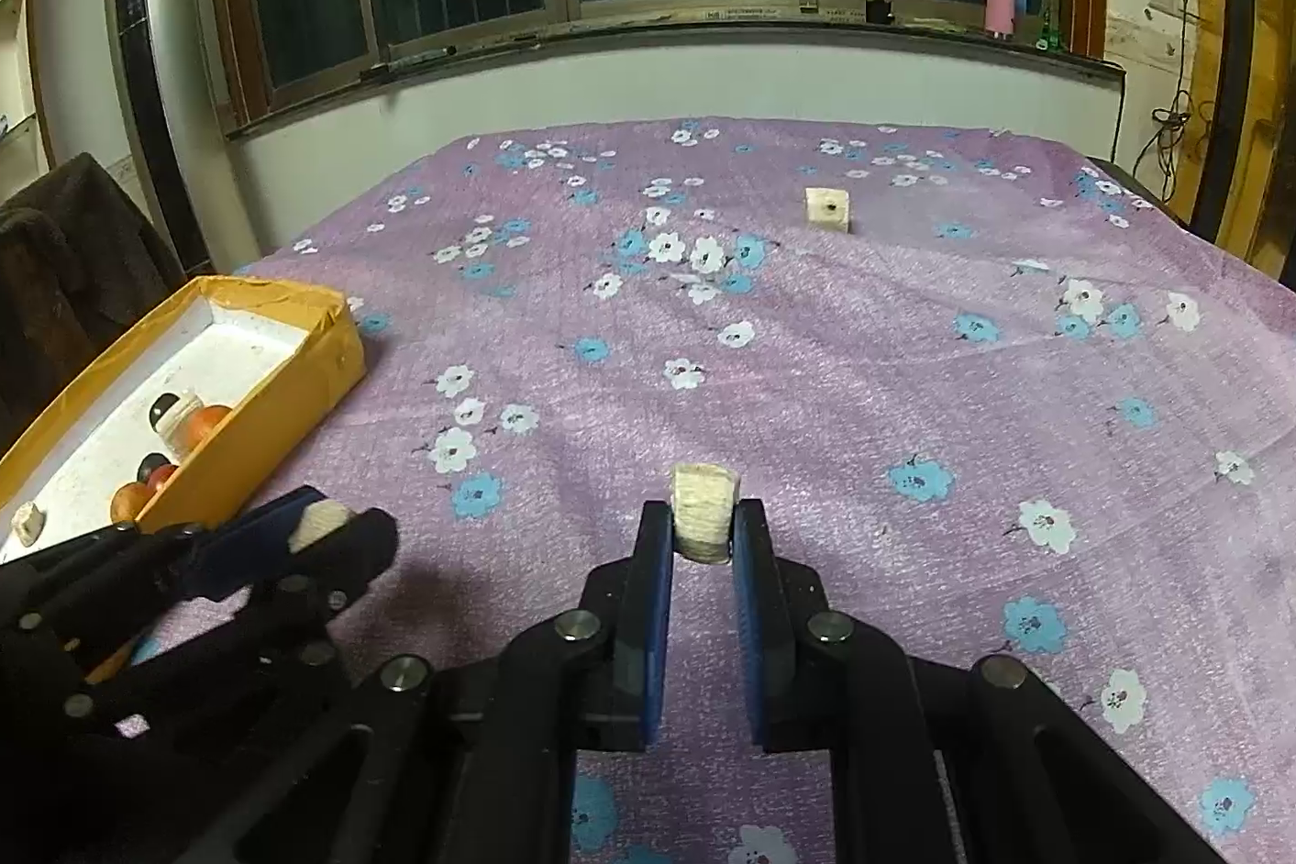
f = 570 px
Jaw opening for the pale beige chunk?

1.2 cm

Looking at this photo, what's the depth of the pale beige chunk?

11.1 cm

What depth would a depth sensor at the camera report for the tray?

23.1 cm

